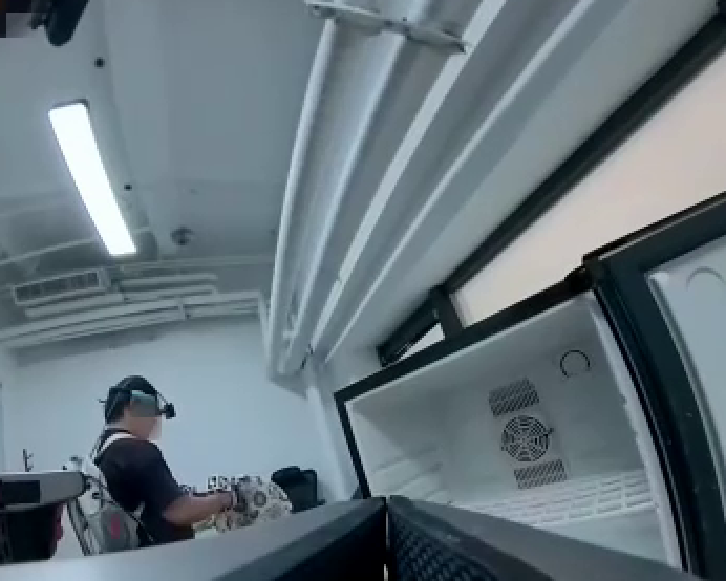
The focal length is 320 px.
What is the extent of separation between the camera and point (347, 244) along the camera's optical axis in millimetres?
1505

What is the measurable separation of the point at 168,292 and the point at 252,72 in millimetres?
2015

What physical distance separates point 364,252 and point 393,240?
0.174 m

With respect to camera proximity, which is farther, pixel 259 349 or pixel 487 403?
pixel 259 349

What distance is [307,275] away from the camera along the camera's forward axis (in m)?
1.742

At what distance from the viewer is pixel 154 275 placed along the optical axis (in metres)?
2.843

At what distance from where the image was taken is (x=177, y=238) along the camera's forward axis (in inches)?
95.51

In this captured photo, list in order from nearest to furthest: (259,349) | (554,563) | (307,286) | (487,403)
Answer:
(554,563) < (487,403) < (307,286) < (259,349)

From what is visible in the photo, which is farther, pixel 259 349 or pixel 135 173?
pixel 259 349

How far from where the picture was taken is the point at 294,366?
292.2 cm

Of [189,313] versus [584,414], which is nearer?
[584,414]

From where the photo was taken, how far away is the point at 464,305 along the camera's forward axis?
1612mm

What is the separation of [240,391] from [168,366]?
0.756 metres

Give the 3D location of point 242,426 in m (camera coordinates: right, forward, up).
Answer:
(-1.146, 2.693, -1.237)

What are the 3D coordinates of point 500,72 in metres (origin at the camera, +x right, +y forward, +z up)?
(0.414, 0.878, 0.706)

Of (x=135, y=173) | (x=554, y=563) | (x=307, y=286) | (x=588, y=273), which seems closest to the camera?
(x=554, y=563)

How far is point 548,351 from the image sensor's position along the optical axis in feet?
1.532

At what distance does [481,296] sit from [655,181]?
897 millimetres

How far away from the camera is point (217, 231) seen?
293.1 cm

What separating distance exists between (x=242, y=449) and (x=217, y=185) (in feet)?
7.527

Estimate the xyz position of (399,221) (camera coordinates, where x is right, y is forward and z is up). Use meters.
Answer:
(0.170, 1.500, 0.330)

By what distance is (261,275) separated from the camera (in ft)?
10.697

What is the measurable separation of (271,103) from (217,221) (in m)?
1.220
